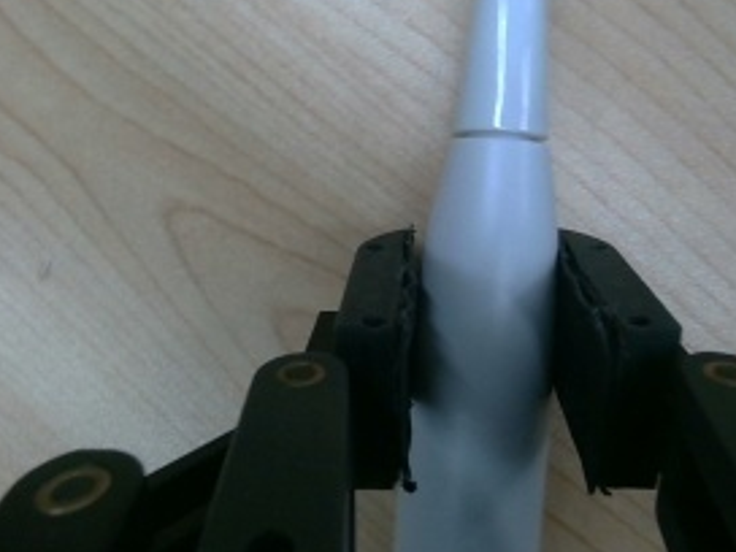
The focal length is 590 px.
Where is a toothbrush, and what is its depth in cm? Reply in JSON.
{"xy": [469, 515], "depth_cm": 8.3}
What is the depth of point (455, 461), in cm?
8.3
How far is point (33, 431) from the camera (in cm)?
11.5
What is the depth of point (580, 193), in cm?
11.1
